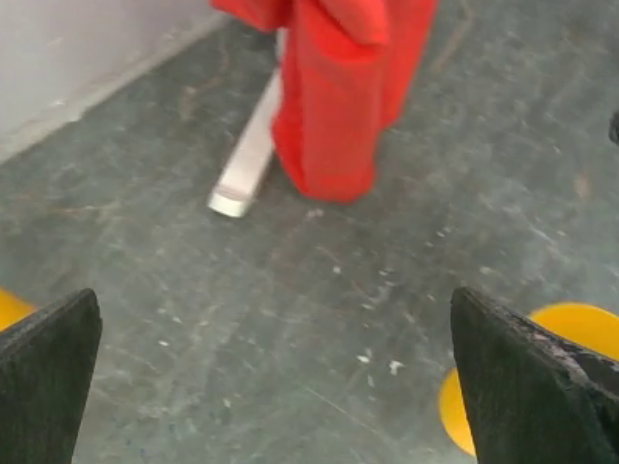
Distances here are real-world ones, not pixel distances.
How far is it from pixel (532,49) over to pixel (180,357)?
About 17.0in
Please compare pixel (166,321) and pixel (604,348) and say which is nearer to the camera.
Pixel (604,348)
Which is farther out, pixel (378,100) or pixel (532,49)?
Pixel (532,49)
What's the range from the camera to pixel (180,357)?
About 19.0in
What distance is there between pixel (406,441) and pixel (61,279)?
About 12.0in
